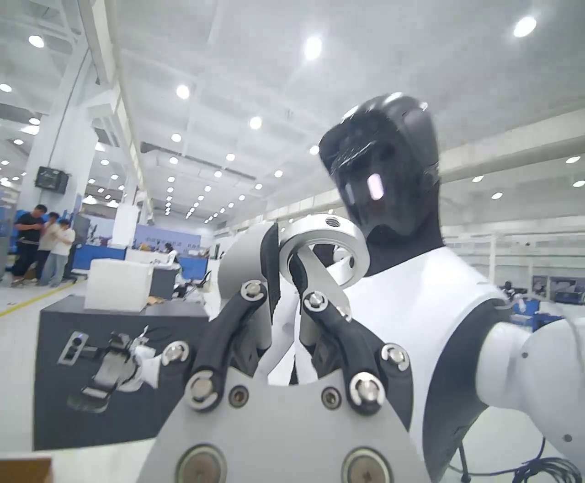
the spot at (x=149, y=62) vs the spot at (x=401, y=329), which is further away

Between the spot at (x=149, y=62) and the spot at (x=401, y=329), the greater distance from the camera belongs to the spot at (x=149, y=62).

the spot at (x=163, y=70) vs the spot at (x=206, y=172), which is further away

Between the spot at (x=163, y=70) and the spot at (x=206, y=172), the greater distance from the camera belongs to the spot at (x=206, y=172).

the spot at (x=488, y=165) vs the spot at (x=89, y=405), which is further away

Between the spot at (x=488, y=165) and the spot at (x=89, y=405), the greater distance from the camera belongs to the spot at (x=488, y=165).

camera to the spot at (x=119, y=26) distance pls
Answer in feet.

Measured from the camera, the spot at (x=119, y=26) is 11 feet away.

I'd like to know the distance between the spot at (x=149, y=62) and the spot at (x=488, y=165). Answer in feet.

Going straight from the spot at (x=149, y=62) to the spot at (x=488, y=165) covers 24 feet.

